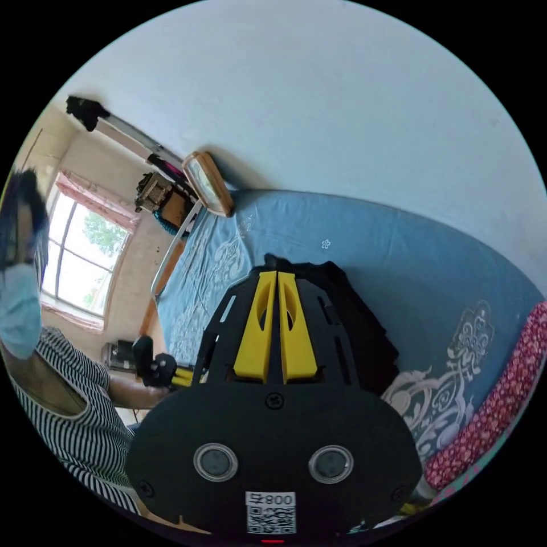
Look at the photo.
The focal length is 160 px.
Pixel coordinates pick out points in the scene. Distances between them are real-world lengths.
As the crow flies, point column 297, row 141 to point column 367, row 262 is 0.43 m.
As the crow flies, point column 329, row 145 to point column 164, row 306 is 1.60 m.
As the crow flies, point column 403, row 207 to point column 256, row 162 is 0.63 m.
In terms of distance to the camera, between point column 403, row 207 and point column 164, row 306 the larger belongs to point column 164, row 306.
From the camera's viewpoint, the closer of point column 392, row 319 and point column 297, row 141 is point column 392, row 319.
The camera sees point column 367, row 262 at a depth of 0.40 m.
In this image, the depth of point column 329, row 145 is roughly 0.34 m.
